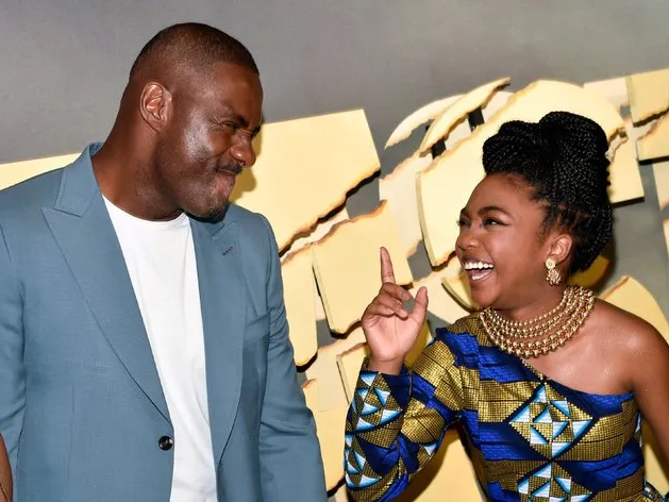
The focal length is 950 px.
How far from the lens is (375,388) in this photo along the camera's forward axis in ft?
7.99

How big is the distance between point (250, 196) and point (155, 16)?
2.01 feet

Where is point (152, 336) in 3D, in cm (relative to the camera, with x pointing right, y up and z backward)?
(-43, -20, -225)

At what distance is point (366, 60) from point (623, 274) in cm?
121

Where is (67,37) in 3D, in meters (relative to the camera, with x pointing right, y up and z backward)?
(-0.77, 0.62, -2.76)

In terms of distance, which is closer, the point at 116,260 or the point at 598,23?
the point at 116,260

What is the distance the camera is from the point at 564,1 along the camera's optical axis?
3.34m

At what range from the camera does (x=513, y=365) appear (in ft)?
8.57

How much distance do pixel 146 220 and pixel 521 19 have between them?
1.65 meters

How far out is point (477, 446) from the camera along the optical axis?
2.64 meters

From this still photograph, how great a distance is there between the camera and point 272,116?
3.00m

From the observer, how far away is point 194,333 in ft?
7.61

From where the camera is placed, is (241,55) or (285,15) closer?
(241,55)

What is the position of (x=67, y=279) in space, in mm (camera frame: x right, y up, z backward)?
(-590, -62, -2104)

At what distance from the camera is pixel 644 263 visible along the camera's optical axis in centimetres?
343

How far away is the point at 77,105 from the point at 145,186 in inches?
26.8

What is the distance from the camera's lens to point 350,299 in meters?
3.08

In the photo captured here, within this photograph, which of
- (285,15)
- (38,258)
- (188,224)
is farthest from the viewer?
(285,15)

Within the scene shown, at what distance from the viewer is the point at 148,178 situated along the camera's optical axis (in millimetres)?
2242

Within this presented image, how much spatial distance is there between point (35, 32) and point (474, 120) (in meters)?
1.44

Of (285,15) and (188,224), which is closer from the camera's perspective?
(188,224)

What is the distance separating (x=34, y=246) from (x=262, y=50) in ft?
3.83

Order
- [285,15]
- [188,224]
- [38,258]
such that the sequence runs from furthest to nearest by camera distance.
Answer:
[285,15] > [188,224] > [38,258]
